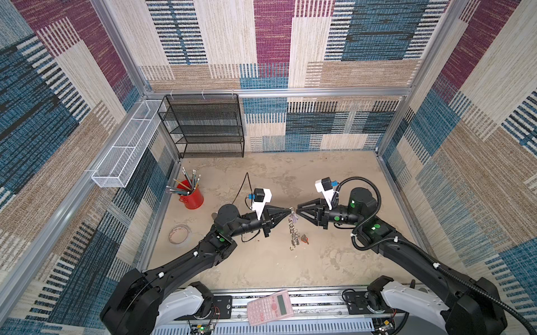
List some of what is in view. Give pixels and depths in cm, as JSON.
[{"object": "red pencil cup", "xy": [192, 196], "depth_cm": 94.1}, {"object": "black wire mesh shelf", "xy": [200, 126], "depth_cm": 111.8}, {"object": "white wire mesh basket", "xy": [113, 171], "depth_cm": 71.1}, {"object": "pink calculator", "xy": [273, 308], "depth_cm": 73.7}, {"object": "tape roll", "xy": [178, 234], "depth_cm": 93.1}]
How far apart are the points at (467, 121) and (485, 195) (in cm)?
24.9
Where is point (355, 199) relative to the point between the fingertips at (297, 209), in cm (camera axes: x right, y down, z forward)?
14.4, -4.8, -11.6
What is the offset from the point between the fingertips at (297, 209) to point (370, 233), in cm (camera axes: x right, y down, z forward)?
18.3, 4.5, -12.2
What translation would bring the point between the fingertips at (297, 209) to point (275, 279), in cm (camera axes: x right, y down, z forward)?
-6.9, 28.8, 11.7
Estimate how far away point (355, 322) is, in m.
0.724
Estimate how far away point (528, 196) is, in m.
0.546
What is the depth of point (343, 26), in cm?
77.2
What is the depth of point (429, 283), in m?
0.471
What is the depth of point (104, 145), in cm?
72.1
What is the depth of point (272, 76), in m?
0.916
